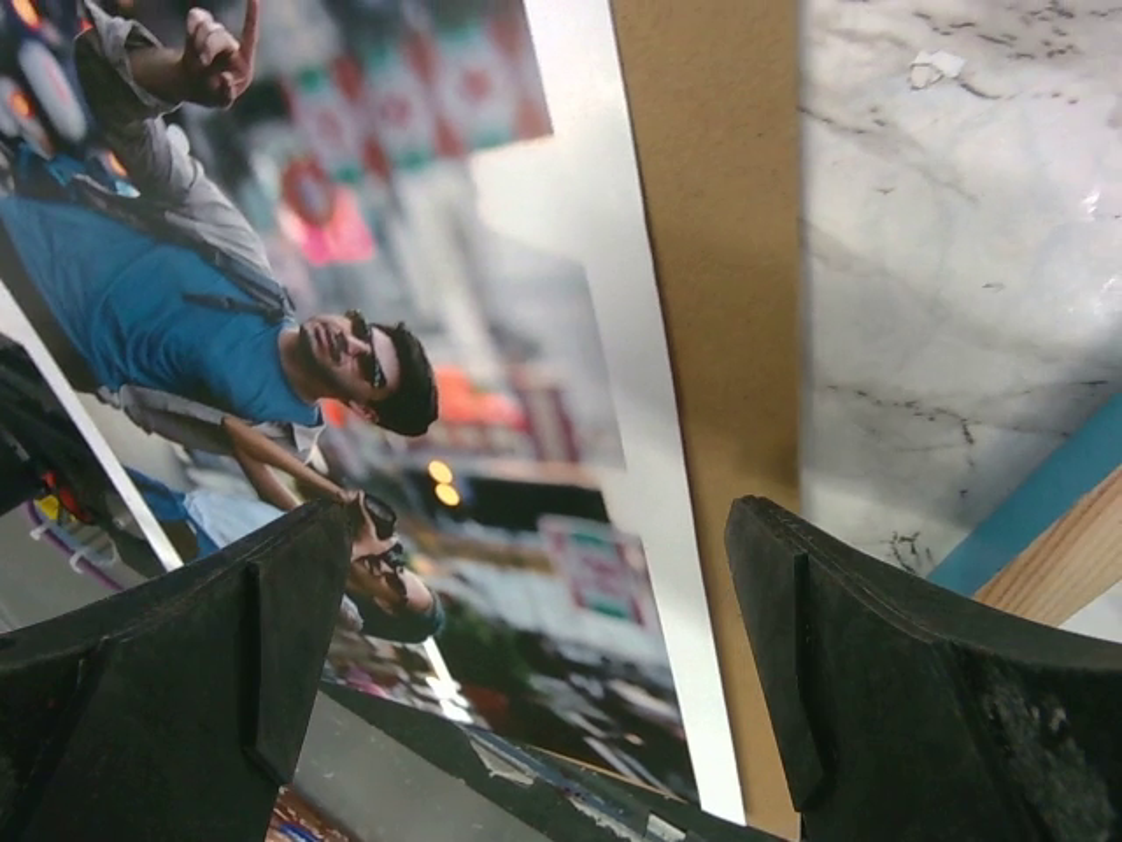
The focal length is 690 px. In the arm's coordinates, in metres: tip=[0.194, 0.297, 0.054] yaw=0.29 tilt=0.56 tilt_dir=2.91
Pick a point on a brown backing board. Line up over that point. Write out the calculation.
Brown backing board: at (710, 65)
Going straight down, the gripper lands at: (608, 430)
Offset right in the image ≈ 0.018 m
Offset up in the image ≈ 0.084 m
Image right, in the arm's axes = (cos(yaw), sin(yaw)) = (cos(0.29), sin(0.29)) = (0.958, 0.286)
Image up, in the arm's axes = (-sin(yaw), cos(yaw)) = (-0.286, 0.958)
Move = offset right · image right + offset up · image up = 0.018 · (0.958, 0.286) + 0.084 · (-0.286, 0.958) = (-0.007, 0.086) m
Target = tip + move = (0.194, 0.297) + (-0.007, 0.086) = (0.187, 0.383) m
Length of the move = √((-0.007)² + 0.086²) = 0.086 m
Already lined up (within 0.02 m)? 0.086 ≥ 0.02, so no
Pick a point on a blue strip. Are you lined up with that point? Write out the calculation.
Blue strip: at (1084, 460)
Going straight down, the gripper lands at: (608, 430)
Offset right in the image ≈ 0.094 m
Offset up in the image ≈ 0.026 m (measured in the arm's xy plane; from this camera angle, the point appears below the landing spot)
Image right, in the arm's axes = (cos(yaw), sin(yaw)) = (cos(0.29), sin(0.29)) = (0.958, 0.286)
Image up, in the arm's axes = (-sin(yaw), cos(yaw)) = (-0.286, 0.958)
Move = offset right · image right + offset up · image up = 0.094 · (0.958, 0.286) + 0.026 · (-0.286, 0.958) = (0.083, 0.052) m
Target = tip + move = (0.194, 0.297) + (0.083, 0.052) = (0.277, 0.349) m
Length of the move = √(0.083² + 0.052²) = 0.098 m
Lined up (within 0.02 m)? 0.098 ≥ 0.02, so no
